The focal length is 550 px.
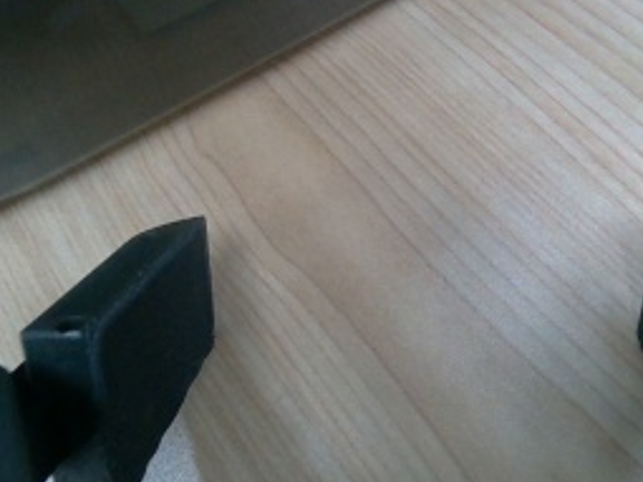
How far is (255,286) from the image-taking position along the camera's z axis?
0.352 feet

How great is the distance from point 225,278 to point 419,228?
4.0cm

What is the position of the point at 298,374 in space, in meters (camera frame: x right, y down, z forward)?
(-0.004, 0.024, 0.099)

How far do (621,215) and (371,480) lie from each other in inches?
2.80

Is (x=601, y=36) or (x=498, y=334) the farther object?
(x=601, y=36)

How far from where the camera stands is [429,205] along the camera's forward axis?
0.366 ft

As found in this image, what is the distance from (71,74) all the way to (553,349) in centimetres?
10.2

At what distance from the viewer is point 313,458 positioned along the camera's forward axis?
0.092 meters

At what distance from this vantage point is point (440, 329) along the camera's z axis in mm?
100

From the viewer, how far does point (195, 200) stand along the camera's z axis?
117mm

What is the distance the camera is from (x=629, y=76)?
12.3cm

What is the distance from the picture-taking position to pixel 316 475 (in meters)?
0.091

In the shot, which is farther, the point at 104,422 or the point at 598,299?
the point at 598,299

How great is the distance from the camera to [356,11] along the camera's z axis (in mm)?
136

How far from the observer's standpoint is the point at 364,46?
133mm

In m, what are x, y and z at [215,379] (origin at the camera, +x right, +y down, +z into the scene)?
(-0.018, 0.025, 0.100)

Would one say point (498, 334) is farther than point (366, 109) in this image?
No

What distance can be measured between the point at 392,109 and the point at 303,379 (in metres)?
0.063

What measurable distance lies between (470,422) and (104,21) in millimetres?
95

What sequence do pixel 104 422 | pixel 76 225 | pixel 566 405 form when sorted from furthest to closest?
1. pixel 76 225
2. pixel 566 405
3. pixel 104 422

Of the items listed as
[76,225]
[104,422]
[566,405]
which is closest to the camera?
[104,422]

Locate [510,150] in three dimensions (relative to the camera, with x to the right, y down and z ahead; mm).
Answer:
(41, -20, 116)
